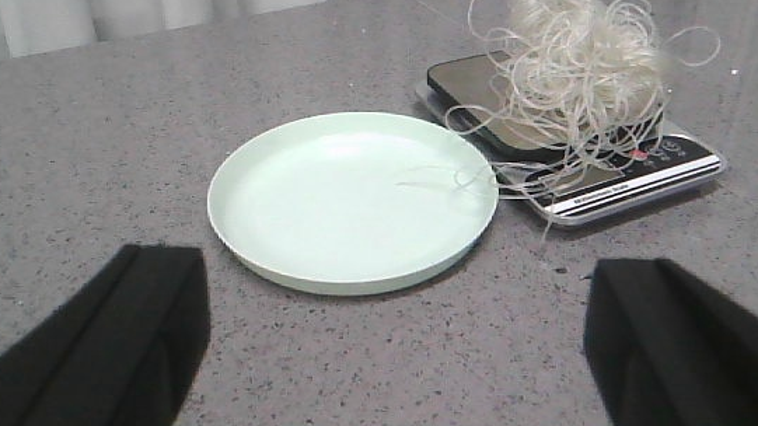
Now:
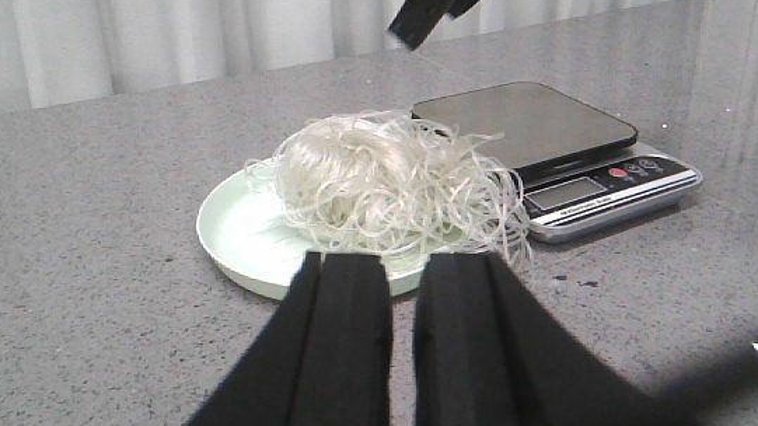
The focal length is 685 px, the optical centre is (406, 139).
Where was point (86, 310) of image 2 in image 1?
hidden
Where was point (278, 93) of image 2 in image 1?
[268, 42]
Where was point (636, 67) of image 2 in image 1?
hidden
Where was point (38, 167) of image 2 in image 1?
[20, 130]
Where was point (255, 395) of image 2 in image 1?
on the gripper
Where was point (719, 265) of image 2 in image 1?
[720, 258]
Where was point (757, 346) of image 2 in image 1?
hidden
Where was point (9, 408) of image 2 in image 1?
hidden
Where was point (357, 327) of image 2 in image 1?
on the gripper
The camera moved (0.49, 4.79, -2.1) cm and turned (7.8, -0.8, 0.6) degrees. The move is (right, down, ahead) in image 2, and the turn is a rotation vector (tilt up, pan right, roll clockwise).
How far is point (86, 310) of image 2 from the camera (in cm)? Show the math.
Same point in image 1: hidden, so can't triangulate
Depth ≈ 39.3 cm
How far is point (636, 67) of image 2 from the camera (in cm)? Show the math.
Same point in image 1: hidden, so can't triangulate
Depth ≈ 77.3 cm
